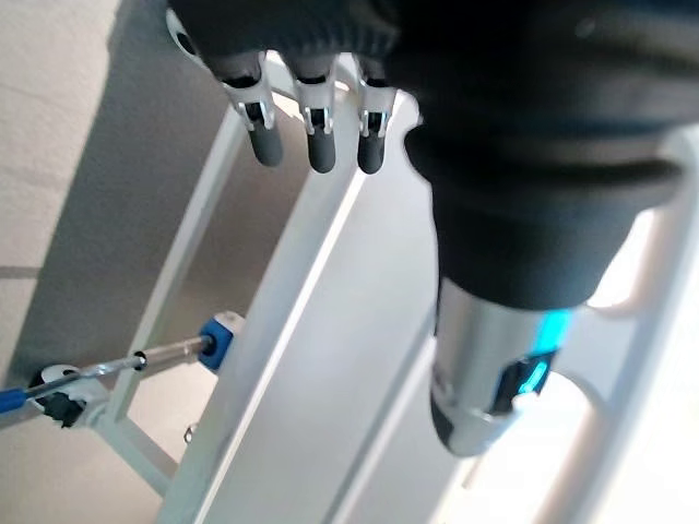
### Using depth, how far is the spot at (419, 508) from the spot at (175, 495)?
28.2 cm.

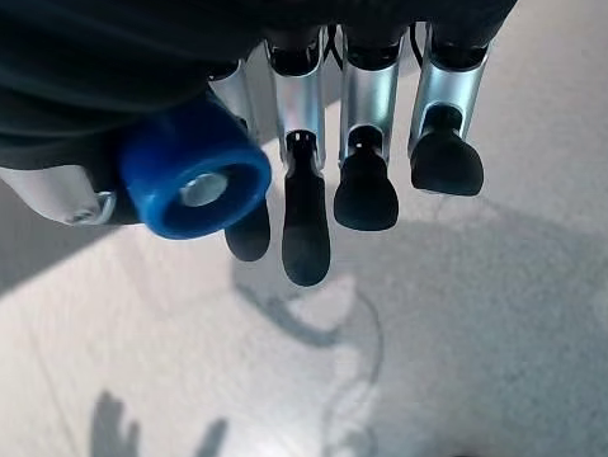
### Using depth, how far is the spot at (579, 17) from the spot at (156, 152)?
67.7 cm.

